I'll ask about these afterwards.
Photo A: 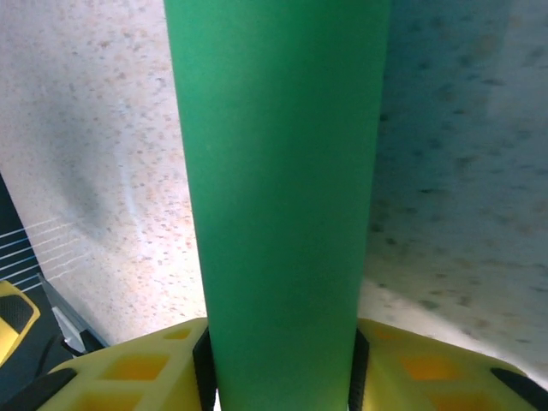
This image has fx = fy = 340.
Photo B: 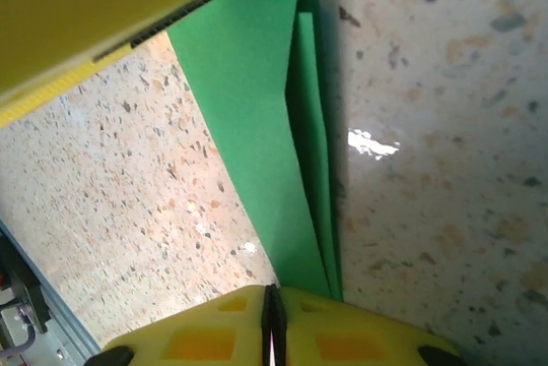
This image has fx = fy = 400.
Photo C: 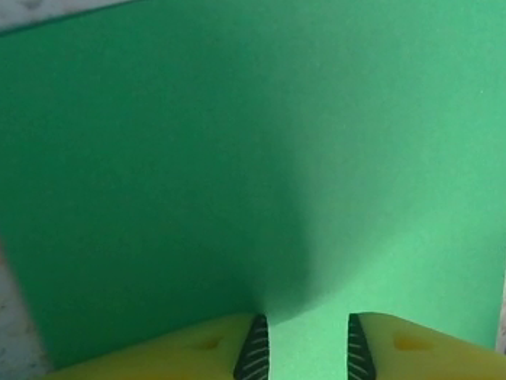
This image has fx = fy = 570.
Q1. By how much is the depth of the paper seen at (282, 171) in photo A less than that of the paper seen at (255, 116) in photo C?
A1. 22 mm.

